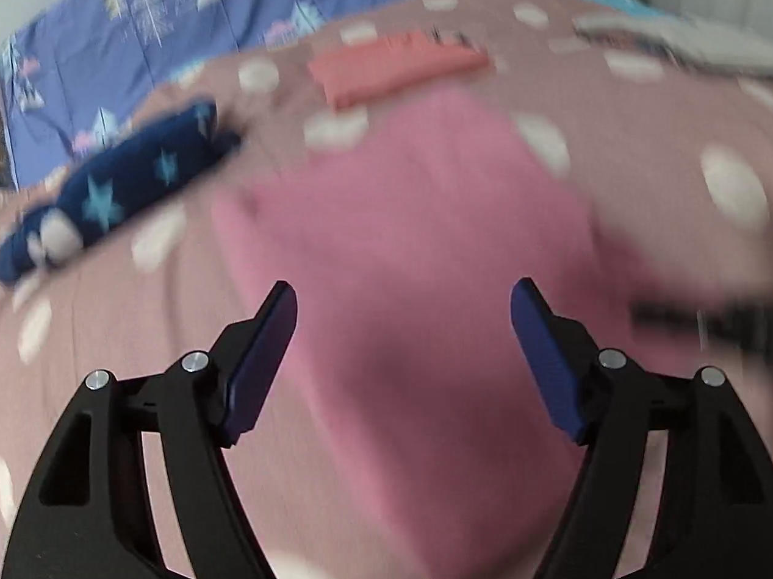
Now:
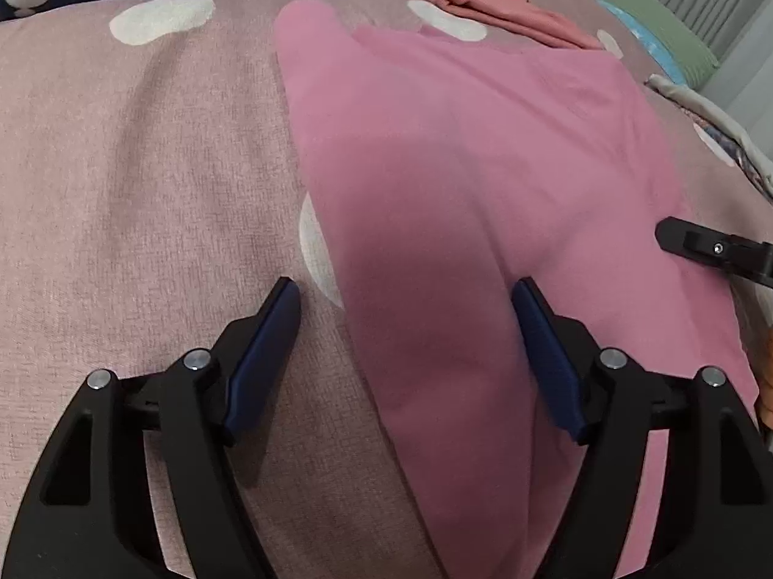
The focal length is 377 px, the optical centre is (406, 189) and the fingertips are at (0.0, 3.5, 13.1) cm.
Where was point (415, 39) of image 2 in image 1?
[305, 177]
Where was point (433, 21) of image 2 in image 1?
[323, 140]
